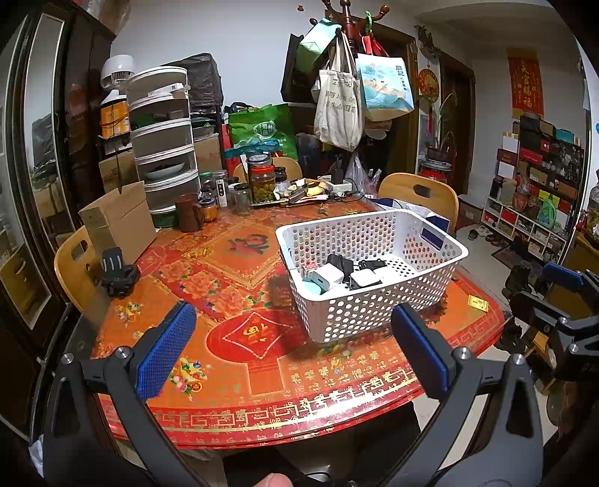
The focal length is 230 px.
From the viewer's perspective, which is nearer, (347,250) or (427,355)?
(427,355)

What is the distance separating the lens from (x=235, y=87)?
133.8 centimetres

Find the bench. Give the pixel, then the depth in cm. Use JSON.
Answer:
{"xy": [240, 390], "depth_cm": 27.2}

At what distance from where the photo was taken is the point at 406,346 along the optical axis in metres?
0.089

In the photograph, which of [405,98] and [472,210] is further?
[472,210]

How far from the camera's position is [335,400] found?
0.253 metres

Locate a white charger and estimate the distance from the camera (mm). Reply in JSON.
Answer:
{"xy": [328, 276], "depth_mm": 403}

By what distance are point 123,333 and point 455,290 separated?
2.327 feet

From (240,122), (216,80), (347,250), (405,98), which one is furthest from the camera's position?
(240,122)

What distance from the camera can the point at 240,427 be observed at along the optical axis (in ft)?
0.715

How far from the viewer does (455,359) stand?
0.199 feet

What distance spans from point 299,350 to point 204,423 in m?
0.188

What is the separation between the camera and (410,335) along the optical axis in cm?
8.7

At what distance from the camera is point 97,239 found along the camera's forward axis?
1.557 ft

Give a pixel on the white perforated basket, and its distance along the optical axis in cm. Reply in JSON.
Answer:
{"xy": [378, 318], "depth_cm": 32.4}

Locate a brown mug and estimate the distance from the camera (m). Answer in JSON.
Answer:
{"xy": [189, 214], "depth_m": 0.708}

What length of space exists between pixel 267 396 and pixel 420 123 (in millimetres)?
2686

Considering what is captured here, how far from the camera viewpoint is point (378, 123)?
103.8 centimetres

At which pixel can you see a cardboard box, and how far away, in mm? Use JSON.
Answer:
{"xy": [120, 221], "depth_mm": 510}

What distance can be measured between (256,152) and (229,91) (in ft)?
1.823

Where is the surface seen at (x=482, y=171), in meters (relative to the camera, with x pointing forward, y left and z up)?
(2.567, -2.948, 1.013)

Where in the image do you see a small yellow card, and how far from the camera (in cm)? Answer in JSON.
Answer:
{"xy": [478, 302], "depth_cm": 36.5}

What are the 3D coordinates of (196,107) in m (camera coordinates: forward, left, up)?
(1.041, 0.516, 0.701)
